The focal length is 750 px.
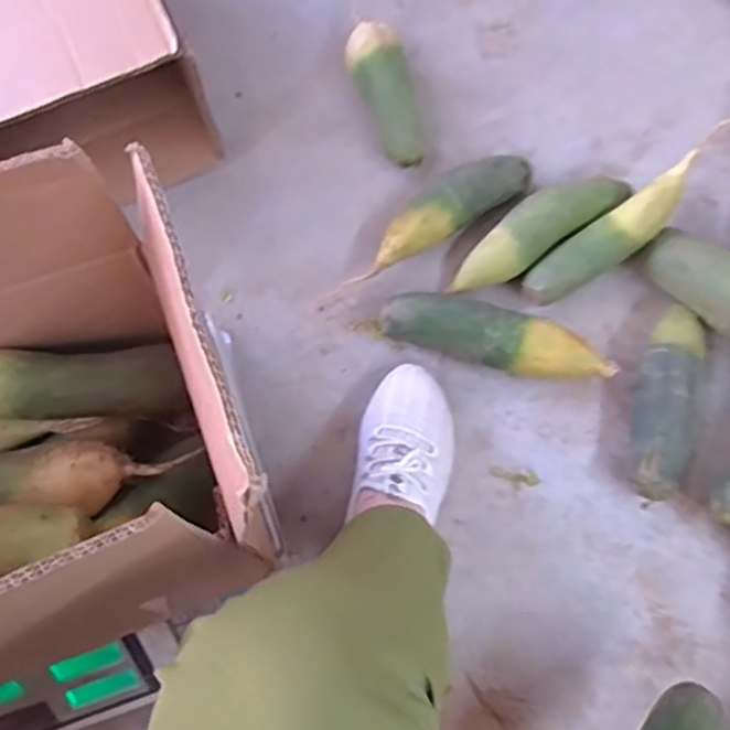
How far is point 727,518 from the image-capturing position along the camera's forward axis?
69.4 centimetres

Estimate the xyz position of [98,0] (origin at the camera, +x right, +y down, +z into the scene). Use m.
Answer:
(-0.239, -0.327, 0.673)

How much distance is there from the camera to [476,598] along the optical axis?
703 mm

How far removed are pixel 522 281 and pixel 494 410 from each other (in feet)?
0.459

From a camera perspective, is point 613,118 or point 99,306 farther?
point 613,118

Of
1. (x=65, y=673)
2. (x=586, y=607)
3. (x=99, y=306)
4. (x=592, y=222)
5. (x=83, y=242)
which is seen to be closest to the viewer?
(x=83, y=242)

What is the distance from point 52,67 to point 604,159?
579 mm

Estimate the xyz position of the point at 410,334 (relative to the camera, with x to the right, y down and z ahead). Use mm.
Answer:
(46, -30, 746)

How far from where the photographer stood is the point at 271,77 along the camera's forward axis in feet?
2.936

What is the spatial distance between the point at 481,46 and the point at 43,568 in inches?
32.07

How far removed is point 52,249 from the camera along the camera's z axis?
0.447 m

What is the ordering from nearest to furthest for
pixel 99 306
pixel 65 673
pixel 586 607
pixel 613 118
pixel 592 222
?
pixel 99 306, pixel 65 673, pixel 586 607, pixel 592 222, pixel 613 118

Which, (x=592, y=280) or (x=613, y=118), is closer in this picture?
(x=592, y=280)

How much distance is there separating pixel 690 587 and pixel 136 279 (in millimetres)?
575

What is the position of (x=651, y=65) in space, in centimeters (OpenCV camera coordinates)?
(34.4, -36.0, 90.1)

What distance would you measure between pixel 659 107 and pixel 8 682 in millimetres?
890

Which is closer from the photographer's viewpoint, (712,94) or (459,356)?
(459,356)

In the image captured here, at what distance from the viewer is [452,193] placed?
0.779m

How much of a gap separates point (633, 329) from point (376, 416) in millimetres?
297

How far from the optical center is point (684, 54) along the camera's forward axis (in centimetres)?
90.9

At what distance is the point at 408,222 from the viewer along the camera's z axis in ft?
2.530

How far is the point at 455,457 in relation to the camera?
0.742m

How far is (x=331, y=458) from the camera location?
751 millimetres
